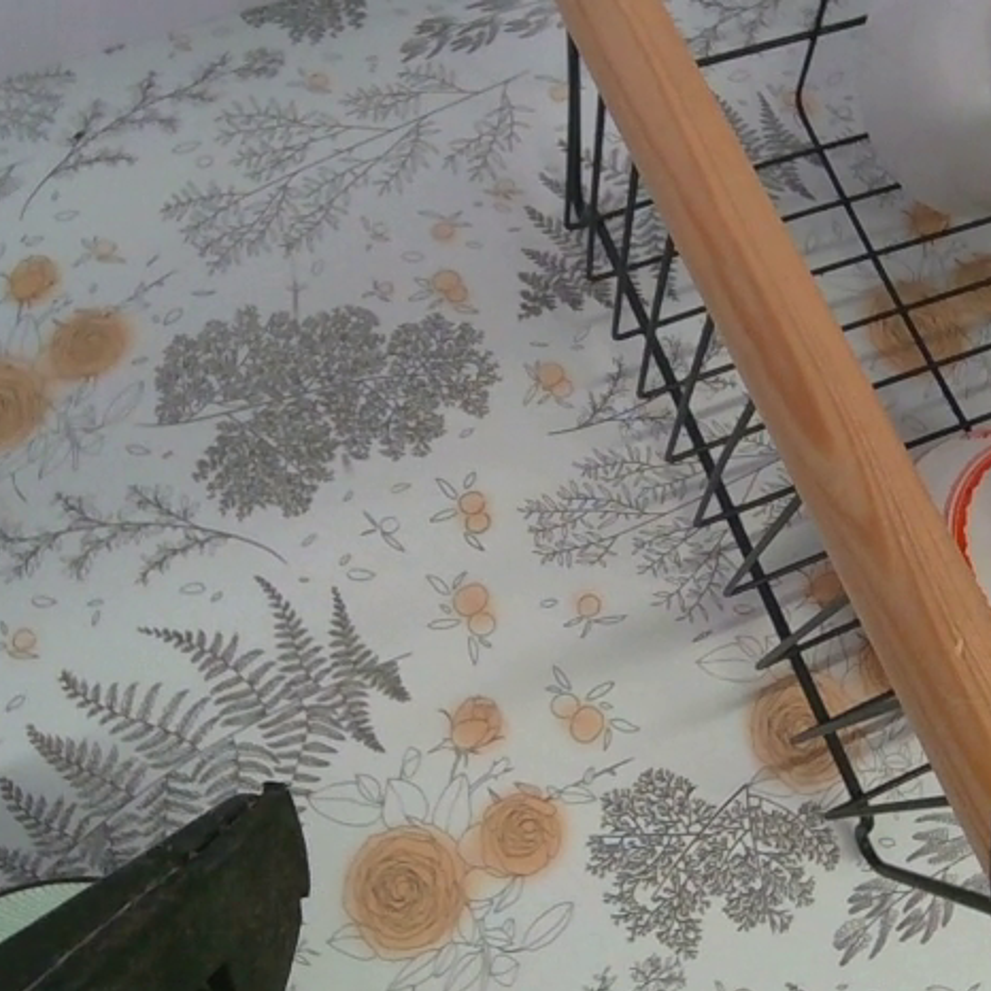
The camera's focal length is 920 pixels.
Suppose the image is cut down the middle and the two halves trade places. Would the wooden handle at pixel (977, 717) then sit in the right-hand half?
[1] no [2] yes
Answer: [1] no
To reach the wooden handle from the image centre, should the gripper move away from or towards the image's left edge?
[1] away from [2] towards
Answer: [1] away from
